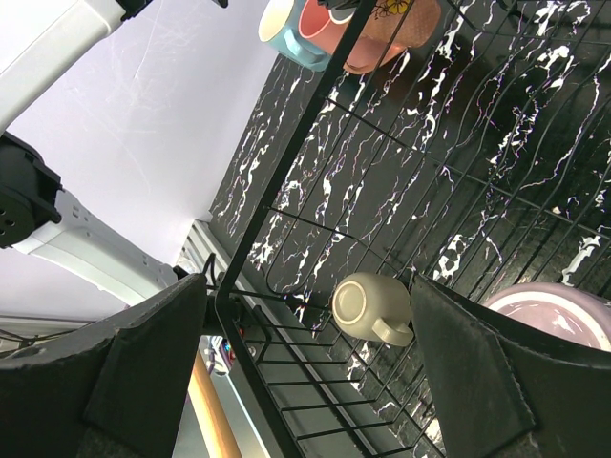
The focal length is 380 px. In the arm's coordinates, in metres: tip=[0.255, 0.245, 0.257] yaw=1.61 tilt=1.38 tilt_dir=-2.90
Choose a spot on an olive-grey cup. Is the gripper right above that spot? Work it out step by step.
Olive-grey cup: at (368, 305)
Going straight down, the gripper lands at: (528, 339)
Error right in the image ≈ -0.098 m
Error up in the image ≈ 0.033 m
Image right, in the arm's axes = (cos(yaw), sin(yaw)) = (cos(1.61), sin(1.61)) = (-0.039, 0.999)
Image up, in the arm's axes = (-sin(yaw), cos(yaw)) = (-0.999, -0.039)
Move = error right × image right + error up × image up = -0.098 × (-0.039, 0.999) + 0.033 × (-0.999, -0.039) = (-0.029, -0.099) m
New position = tip + move = (0.255, 0.245) + (-0.029, -0.099) = (0.226, 0.146) m
Distance to move = √((-0.029)² + (-0.099)²) = 0.103 m
Lined up (within 0.02 m)? 0.103 ≥ 0.02, so no
